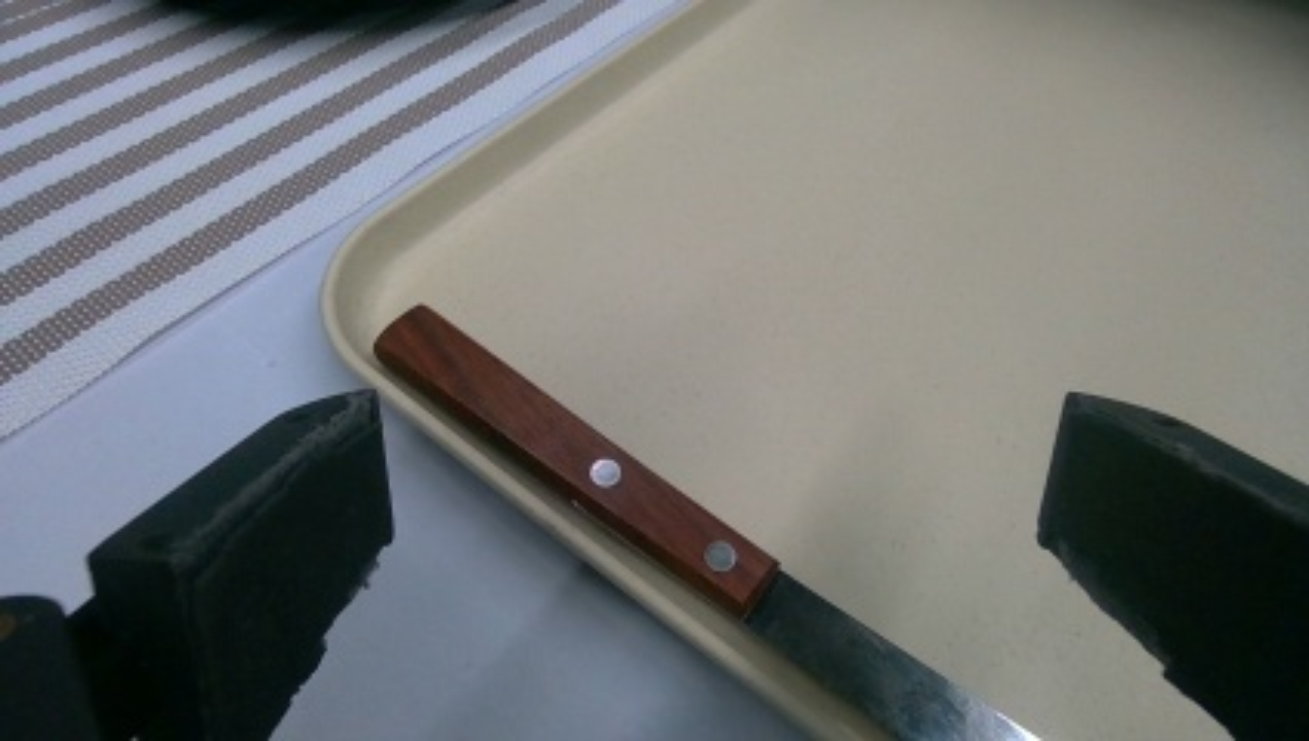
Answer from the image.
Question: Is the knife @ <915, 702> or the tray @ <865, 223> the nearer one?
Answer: The knife.

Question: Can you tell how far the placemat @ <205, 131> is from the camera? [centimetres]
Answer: 20.2 centimetres.

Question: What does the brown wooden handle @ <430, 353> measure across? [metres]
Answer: 0.015 metres.

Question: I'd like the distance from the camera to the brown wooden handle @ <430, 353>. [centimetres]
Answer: 14.7 centimetres.

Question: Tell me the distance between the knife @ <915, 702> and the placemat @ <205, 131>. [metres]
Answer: 0.240 metres.

